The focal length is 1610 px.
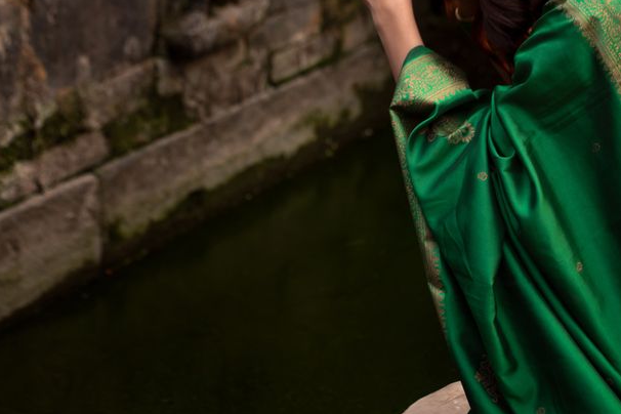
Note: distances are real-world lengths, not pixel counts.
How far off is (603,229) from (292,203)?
12.6ft

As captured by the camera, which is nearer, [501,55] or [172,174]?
[501,55]

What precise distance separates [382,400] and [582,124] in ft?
7.51

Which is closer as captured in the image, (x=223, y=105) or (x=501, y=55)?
(x=501, y=55)

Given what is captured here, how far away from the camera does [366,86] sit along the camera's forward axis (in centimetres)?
707

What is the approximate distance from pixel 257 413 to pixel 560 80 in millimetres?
2362

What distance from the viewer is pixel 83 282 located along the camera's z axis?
555 centimetres

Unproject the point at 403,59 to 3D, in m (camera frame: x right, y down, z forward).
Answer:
(0.16, -0.25, 2.71)

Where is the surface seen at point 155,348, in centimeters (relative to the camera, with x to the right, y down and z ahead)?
(-49, 44, 510)

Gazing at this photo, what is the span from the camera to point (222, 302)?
5.42 m

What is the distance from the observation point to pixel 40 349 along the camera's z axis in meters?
5.13

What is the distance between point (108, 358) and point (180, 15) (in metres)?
1.43

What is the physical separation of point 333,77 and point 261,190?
2.29 feet

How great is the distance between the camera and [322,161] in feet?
22.1

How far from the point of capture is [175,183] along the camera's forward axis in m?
5.96

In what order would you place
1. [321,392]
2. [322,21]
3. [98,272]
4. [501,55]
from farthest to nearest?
[322,21], [98,272], [321,392], [501,55]

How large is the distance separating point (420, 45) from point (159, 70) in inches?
125

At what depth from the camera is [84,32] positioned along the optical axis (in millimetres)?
5460

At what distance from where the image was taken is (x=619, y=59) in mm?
2473

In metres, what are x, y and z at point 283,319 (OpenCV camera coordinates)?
(-0.09, 0.36, 5.28)

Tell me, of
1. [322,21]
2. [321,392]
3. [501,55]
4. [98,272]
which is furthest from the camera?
[322,21]

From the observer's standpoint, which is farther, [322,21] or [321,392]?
[322,21]

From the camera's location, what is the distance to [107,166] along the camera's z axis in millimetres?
5629
